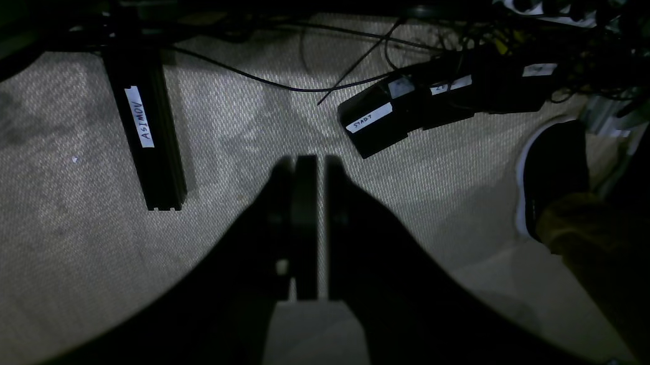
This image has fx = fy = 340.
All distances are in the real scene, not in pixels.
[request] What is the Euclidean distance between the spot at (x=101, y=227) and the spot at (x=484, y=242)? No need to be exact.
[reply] Close to 79 centimetres.
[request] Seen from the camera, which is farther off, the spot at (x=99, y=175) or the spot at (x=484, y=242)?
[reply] The spot at (x=484, y=242) is the more distant one.
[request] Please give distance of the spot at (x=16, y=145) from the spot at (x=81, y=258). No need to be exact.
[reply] Around 24 centimetres.
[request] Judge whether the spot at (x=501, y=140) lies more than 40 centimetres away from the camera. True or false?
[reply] True
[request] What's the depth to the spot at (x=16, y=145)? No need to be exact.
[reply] 51 centimetres from the camera.
